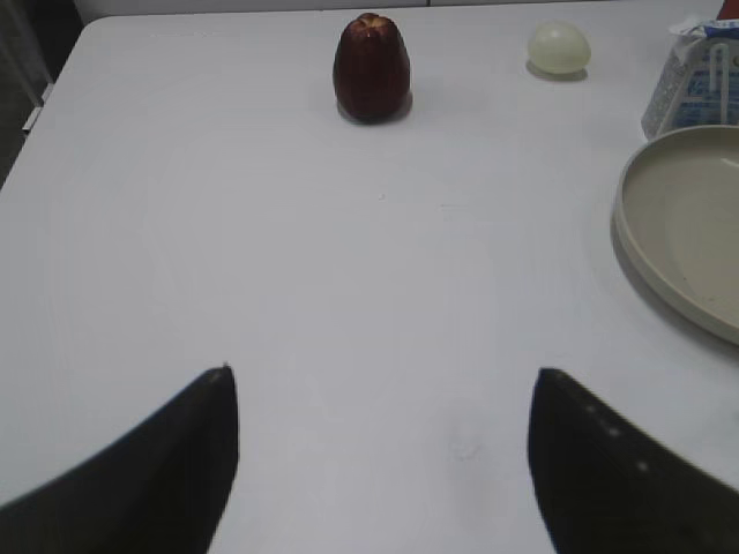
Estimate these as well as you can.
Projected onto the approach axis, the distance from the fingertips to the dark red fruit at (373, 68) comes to 40.4 cm.
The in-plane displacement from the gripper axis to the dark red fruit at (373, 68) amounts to 0.4 cm to the left and 5.7 cm up.
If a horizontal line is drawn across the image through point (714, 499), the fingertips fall above it.
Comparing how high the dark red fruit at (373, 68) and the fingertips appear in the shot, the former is higher.
